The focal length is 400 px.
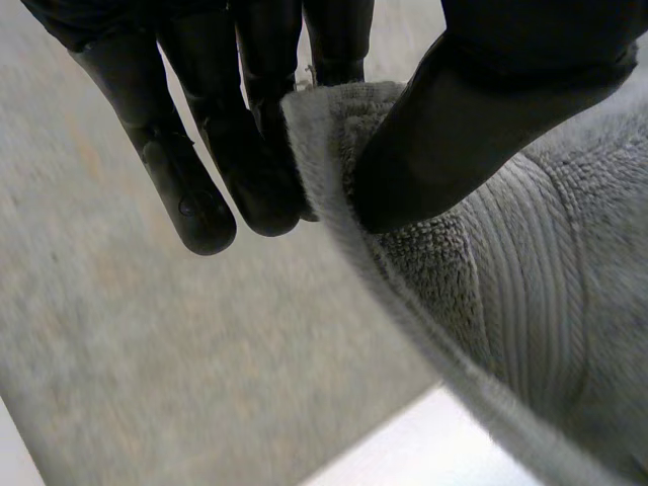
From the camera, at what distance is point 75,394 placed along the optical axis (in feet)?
1.743

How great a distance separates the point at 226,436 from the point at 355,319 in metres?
0.268

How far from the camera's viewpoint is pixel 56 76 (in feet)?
1.904

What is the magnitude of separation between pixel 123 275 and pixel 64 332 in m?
0.104

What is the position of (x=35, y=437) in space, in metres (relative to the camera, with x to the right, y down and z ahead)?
(-0.375, 0.249, 0.512)

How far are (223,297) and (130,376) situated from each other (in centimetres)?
16.7

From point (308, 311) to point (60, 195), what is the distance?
402mm

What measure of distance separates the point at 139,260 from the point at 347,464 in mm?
435

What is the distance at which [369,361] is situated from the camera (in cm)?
66.9

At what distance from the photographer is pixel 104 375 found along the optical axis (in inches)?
21.47

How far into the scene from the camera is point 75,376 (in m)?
0.534

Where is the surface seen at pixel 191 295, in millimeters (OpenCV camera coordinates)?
(-200, 73, 596)

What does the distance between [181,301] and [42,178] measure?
0.260 meters

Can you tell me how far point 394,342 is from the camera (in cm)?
68.9

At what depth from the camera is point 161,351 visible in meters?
0.571

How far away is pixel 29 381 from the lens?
51.8 cm

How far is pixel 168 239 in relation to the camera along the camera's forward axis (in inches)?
23.50

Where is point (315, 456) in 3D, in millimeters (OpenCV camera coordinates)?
(-15, 328, 618)
